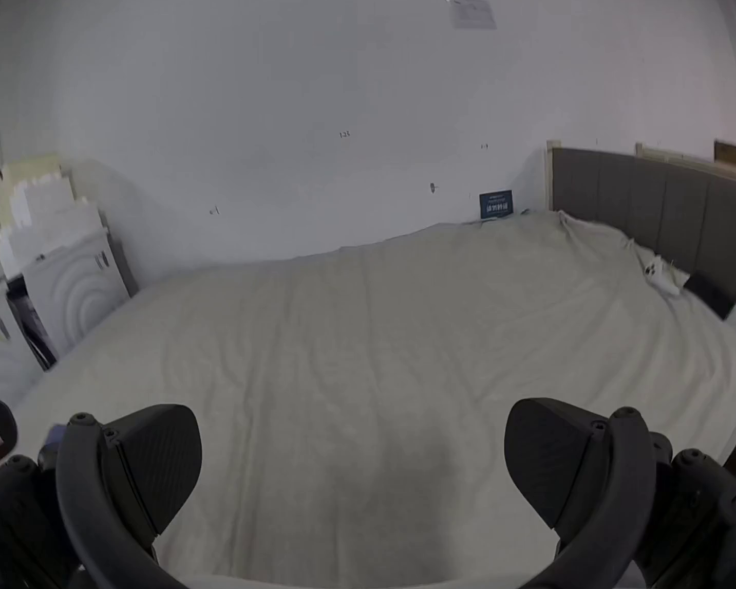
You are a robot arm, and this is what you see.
(1) How far does the point at (372, 236) lie from the point of view of this shot? I need it in cm. Number only.
Solution: 128.2
(2) How far is the point at (540, 291) from me, looking through this camera? I need it in cm. Number only.
Solution: 65.0
(3) Distance from camera to the point at (492, 221) minus distance to the point at (521, 243): what is it? I need it in cm. Number only.
Solution: 26.5
